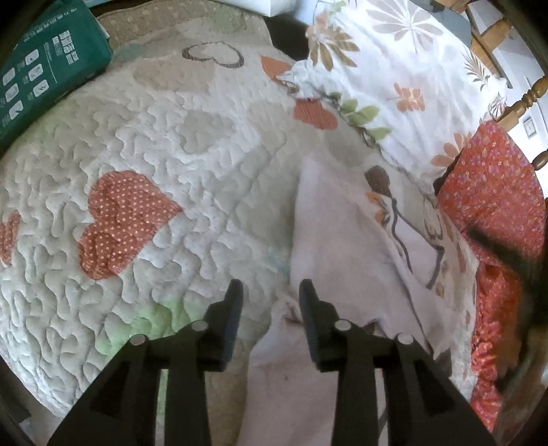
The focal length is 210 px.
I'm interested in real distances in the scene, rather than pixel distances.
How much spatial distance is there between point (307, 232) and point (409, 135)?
32.3cm

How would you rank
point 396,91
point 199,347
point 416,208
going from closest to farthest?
point 199,347
point 396,91
point 416,208

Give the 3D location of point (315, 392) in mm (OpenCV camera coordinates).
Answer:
(33, 120, 119)

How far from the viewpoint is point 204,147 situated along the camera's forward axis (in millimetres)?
193

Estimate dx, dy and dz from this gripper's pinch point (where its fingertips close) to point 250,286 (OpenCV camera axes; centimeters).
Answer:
(-1.7, 1.2, 3.9)

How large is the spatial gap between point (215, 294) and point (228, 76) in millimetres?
295

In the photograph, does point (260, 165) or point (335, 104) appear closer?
point (260, 165)

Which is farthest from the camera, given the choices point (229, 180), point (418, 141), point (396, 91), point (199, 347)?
point (418, 141)

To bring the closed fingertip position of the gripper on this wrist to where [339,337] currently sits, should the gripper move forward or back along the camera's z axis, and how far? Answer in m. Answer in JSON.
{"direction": "back", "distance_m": 0.057}

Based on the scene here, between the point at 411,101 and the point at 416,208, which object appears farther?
the point at 416,208

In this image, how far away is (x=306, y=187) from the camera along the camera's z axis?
22.6 cm

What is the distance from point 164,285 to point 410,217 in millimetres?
399

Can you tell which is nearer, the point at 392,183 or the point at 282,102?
the point at 282,102

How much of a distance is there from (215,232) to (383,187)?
0.295 m

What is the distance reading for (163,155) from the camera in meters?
0.170

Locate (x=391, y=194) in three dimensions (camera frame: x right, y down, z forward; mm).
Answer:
(215, -63, 328)

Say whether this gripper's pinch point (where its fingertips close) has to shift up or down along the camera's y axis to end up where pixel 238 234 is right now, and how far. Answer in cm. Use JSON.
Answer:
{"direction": "up", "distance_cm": 3.1}

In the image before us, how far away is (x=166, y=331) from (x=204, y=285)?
4.7 centimetres

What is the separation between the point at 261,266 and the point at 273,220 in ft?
0.160

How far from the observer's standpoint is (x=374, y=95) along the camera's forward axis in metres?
0.295

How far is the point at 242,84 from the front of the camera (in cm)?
25.4

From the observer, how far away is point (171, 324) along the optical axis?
0.126 metres

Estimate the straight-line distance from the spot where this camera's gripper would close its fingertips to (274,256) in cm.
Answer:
6.3

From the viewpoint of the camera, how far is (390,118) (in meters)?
0.309

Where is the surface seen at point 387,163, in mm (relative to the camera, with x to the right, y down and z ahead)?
(229, -131, 355)

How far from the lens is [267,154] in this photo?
23.0cm

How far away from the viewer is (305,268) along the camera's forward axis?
175 mm
